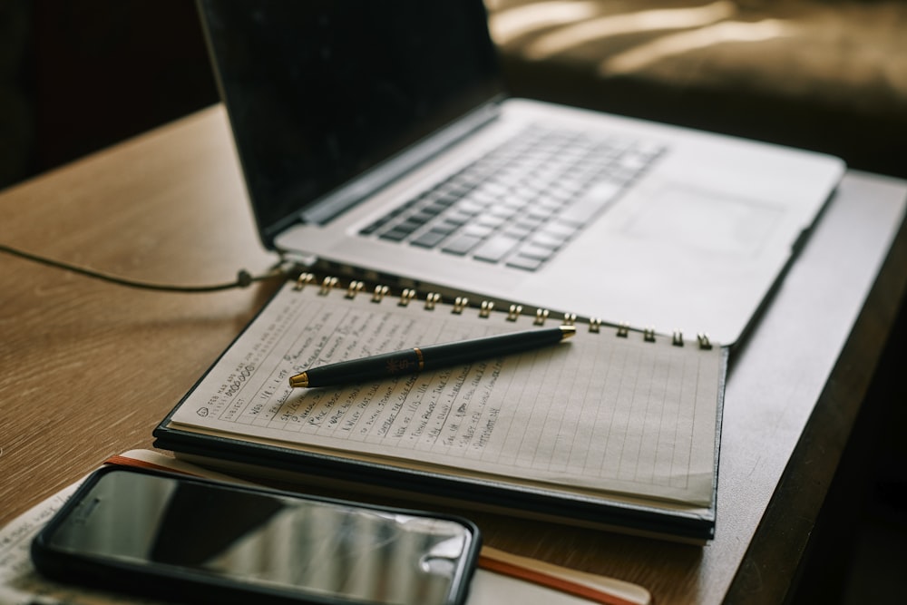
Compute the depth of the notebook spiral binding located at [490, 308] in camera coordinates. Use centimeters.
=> 61.9 centimetres.
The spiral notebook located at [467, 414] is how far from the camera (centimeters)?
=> 55.4 centimetres.
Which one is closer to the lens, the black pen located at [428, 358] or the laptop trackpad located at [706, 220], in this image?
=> The black pen.
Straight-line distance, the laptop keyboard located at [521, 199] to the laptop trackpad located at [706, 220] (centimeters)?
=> 10.9 centimetres.
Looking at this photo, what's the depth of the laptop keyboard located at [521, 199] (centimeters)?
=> 76.6 centimetres.
